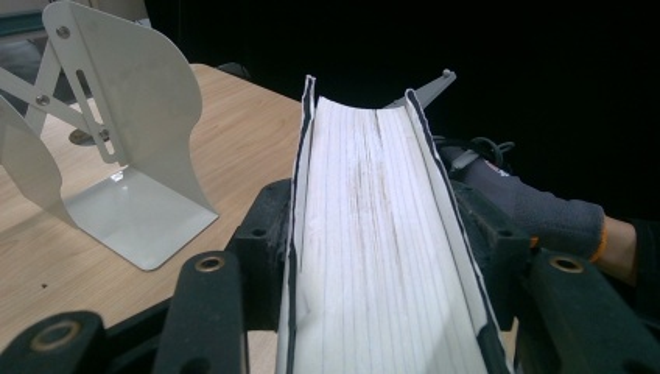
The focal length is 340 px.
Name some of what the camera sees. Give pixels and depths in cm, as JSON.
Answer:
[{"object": "base plate", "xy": [137, 223], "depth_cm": 32.2}, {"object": "white page block", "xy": [374, 257], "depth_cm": 8.5}]

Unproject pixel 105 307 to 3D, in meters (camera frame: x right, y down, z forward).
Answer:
(-0.174, 0.095, 0.261)

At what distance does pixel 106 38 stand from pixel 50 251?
18.8cm

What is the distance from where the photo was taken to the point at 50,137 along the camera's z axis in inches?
15.82

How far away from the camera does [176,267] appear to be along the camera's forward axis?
11.66 inches

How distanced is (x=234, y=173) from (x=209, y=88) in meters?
0.221

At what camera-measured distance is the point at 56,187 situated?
247 millimetres

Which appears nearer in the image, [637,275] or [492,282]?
[492,282]

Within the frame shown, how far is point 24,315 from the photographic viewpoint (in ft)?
0.813

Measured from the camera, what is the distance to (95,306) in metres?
0.260

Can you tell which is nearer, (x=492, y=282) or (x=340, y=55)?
(x=492, y=282)

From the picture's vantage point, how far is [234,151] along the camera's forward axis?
43.0 centimetres

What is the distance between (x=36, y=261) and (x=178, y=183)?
5.10 inches

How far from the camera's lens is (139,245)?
304 mm

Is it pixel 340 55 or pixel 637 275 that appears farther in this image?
pixel 340 55

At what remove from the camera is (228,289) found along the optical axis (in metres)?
0.063

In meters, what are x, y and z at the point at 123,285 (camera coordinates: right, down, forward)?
(-0.169, 0.082, 0.276)

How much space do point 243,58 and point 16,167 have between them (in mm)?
1429
